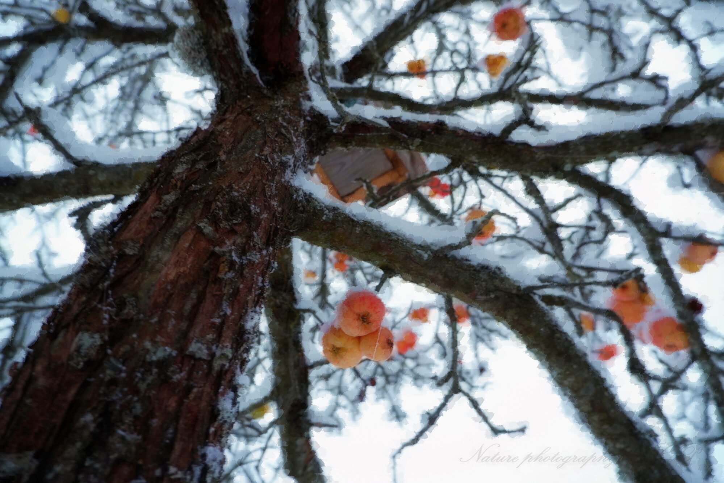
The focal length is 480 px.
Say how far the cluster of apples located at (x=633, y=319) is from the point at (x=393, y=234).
Looks like 489 mm.
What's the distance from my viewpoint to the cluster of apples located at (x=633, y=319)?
It's roughly 745 mm from the lens.
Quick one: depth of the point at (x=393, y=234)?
482 mm, roughly.
